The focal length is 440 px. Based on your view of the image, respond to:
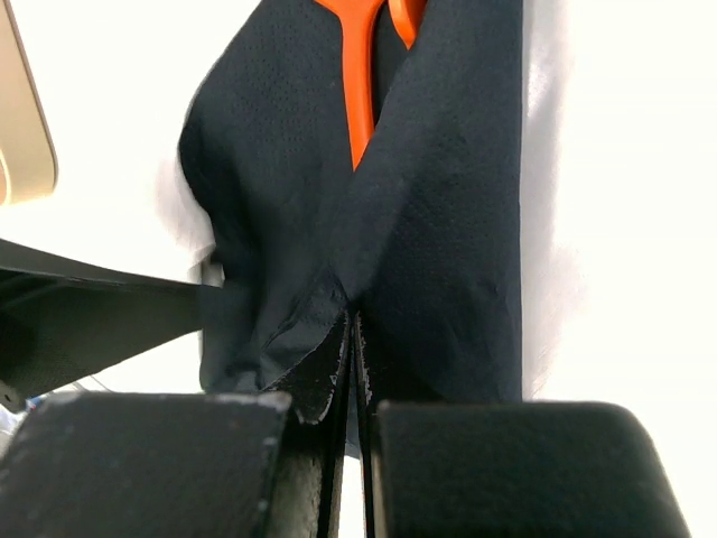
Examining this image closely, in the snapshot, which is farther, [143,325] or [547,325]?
[143,325]

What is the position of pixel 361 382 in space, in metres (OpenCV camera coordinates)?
(0.000, 0.024, 0.090)

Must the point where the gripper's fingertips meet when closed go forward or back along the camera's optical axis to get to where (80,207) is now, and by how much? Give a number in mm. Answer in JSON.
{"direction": "forward", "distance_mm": 46}

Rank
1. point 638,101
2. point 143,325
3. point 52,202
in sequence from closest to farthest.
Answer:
1. point 638,101
2. point 143,325
3. point 52,202

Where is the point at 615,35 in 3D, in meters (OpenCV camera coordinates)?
(0.054, -0.049, 0.092)

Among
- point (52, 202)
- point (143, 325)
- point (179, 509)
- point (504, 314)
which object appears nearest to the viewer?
point (179, 509)

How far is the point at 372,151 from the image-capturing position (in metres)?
0.118

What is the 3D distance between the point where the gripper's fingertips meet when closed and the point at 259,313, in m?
0.036

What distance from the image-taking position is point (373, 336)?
0.406ft

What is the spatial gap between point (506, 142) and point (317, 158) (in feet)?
0.182

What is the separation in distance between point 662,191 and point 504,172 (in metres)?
0.035

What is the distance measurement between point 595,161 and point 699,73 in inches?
0.96

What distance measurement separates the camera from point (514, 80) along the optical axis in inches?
3.86

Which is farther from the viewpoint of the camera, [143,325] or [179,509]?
[143,325]

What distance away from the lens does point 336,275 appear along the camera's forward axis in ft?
0.453

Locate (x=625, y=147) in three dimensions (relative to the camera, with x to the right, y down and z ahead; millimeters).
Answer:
(60, -27, 98)

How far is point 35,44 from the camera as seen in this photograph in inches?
6.58

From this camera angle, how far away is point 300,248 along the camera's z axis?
14.5 cm

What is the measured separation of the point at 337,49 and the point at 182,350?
151mm

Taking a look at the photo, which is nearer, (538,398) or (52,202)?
(538,398)

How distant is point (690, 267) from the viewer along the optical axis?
0.102 meters

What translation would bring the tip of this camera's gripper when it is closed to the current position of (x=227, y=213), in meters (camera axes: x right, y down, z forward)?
(-0.044, -0.037, 0.005)

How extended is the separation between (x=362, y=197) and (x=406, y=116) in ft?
0.085

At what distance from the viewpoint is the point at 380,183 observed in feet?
0.392

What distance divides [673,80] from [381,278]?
8.2 cm

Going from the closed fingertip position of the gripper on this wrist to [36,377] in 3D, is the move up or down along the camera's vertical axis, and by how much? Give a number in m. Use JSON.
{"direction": "down", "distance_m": 0.019}

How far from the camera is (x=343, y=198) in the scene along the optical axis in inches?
5.08
